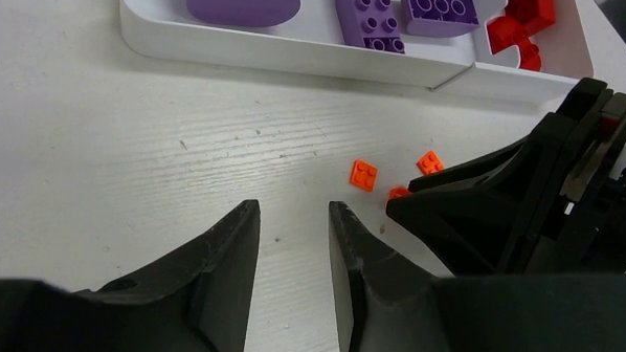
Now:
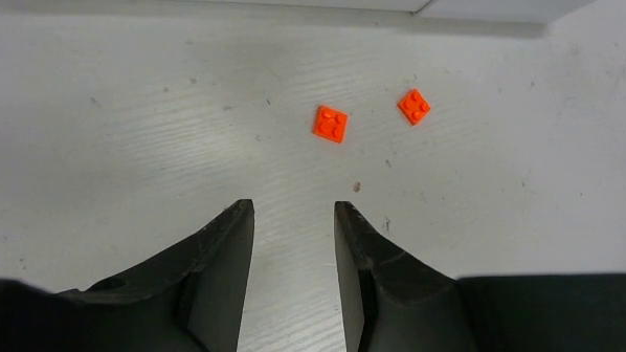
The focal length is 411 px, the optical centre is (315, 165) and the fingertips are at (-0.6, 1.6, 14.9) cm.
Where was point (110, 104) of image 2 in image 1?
[194, 146]
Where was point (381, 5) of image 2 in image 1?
[407, 82]
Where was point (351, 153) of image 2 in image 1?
[378, 201]
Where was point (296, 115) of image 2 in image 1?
[337, 166]
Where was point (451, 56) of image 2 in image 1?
[461, 125]
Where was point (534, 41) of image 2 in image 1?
[529, 117]
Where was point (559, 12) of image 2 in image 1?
[549, 95]
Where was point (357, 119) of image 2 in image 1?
[385, 172]
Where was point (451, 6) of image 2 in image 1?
[463, 87]
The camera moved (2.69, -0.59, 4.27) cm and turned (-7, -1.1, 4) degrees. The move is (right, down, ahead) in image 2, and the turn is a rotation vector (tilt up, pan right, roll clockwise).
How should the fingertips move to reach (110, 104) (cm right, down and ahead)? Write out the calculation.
Same point in image 1: (194, 146)
Lens distortion: small
Without the rotation = (194, 146) rotated by (7, 1.1, -4) degrees = (198, 104)
Parallax in x = 198 - 110 = 88 px
Pixels from centre = 198 - 315 = -117 px
Depth = (focal length · move right - pixels from centre · move ahead) / parallax = (411 · 2.69 - (-117) · 4.27) / 88 = (1105.59 - (-499.59)) / 88 = 1605.18 / 88 = 18.2 cm
Right of the camera = (x - centre x) · depth / focal length = (110 - 315) · 18.2 / 411 = -9.1 cm
Down from the camera = (y - centre y) · depth / focal length = (104 - 165) · 18.2 / 411 = -2.7 cm
Offset = (right, down, depth) - fingertips = (-9.1, -2.7, 18.2) - (-0.6, 1.6, 14.9) = (-8.5, -4.3, 3.3) cm
Between the fingers? no
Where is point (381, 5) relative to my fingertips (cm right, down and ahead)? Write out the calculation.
Same point in image 1: (407, 82)
Lens distortion: small
Without the rotation = (407, 82) rotated by (7, 1.1, -4) degrees = (411, 21)
Parallax in x = 411 - 381 = 30 px
Pixels from centre = 411 - 315 = 96 px
Depth = (focal length · move right - pixels from centre · move ahead) / parallax = (411 · 2.69 - 96 · 4.27) / 30 = (1105.59 - 409.92) / 30 = 695.67 / 30 = 23.2 cm
Right of the camera = (x - centre x) · depth / focal length = (381 - 315) · 23.2 / 411 = 3.7 cm
Down from the camera = (y - centre y) · depth / focal length = (5 - 165) · 23.2 / 411 = -9.0 cm
Offset = (right, down, depth) - fingertips = (3.7, -9.0, 23.2) - (-0.6, 1.6, 14.9) = (4.3, -10.6, 8.3) cm
Between the fingers? no
